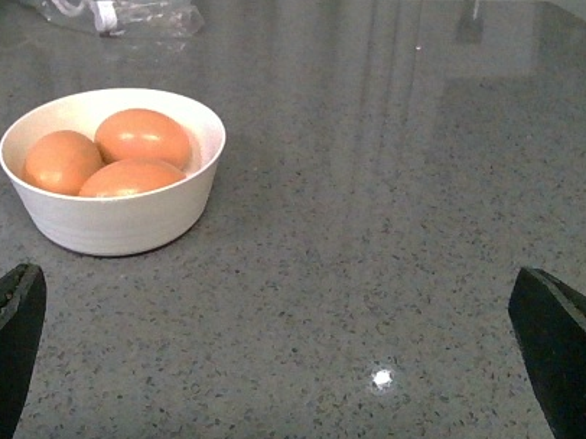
Prompt: whats the distance gripper tips -> the white bowl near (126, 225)
Response: 18.2 cm

Prompt: Straight-line distance, gripper fingertips to the top egg near (132, 133)?
Response: 24.0 cm

